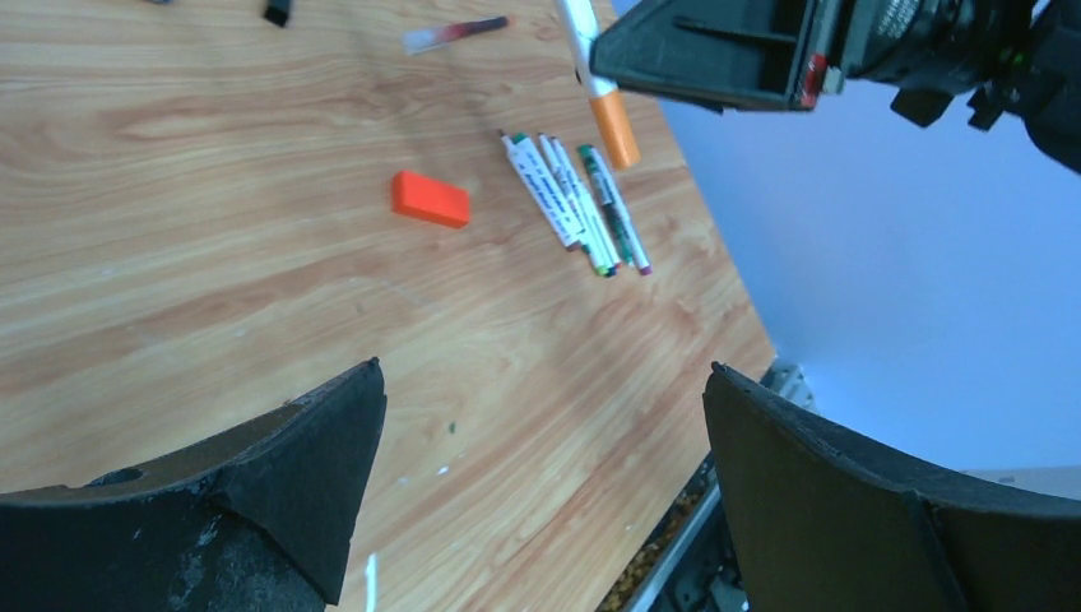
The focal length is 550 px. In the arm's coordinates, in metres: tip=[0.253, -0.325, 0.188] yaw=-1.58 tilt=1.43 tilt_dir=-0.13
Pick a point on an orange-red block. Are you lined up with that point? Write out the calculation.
Orange-red block: pixel (430, 200)
Where the gripper would land if lowered vertically: (302, 473)
Offset right in the picture ~ 0.034 m
Offset up in the picture ~ 0.173 m
Picture right, in the arm's axes = (cos(yaw), sin(yaw)) = (cos(-1.58), sin(-1.58)) = (-0.009, -1.000)
Picture up, in the arm's axes = (-sin(yaw), cos(yaw)) = (1.000, -0.009)
Move = offset right * picture right + offset up * picture up = 0.034 * (-0.009, -1.000) + 0.173 * (1.000, -0.009) = (0.173, -0.036) m
Goal = tip + move = (0.253, -0.325) + (0.173, -0.036) = (0.426, -0.361) m
Length of the move = sqrt(0.173**2 + (-0.036)**2) = 0.177 m
Lined up (within 0.02 m)? 0.177 >= 0.02, so no
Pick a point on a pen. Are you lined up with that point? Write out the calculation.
Pen: pixel (643, 268)
Where the gripper would land if lowered vertically: (302, 473)
Offset right in the picture ~ 0.261 m
Offset up in the picture ~ 0.226 m
Picture right, in the arm's axes = (cos(yaw), sin(yaw)) = (cos(-1.58), sin(-1.58)) = (-0.009, -1.000)
Picture up, in the arm's axes = (-sin(yaw), cos(yaw)) = (1.000, -0.009)
Move = offset right * picture right + offset up * picture up = 0.261 * (-0.009, -1.000) + 0.226 * (1.000, -0.009) = (0.224, -0.263) m
Goal = tip + move = (0.253, -0.325) + (0.224, -0.263) = (0.477, -0.588) m
Length of the move = sqrt(0.224**2 + (-0.263)**2) = 0.345 m
Lined up (within 0.02 m)? 0.345 >= 0.02, so no
